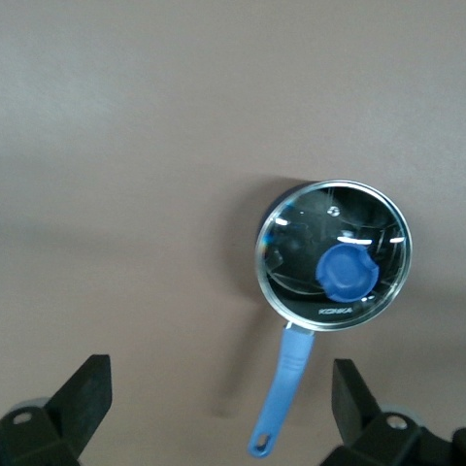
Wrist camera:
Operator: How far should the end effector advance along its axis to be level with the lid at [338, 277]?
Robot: approximately 0.203 m
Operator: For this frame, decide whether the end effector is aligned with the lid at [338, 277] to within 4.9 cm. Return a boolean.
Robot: false
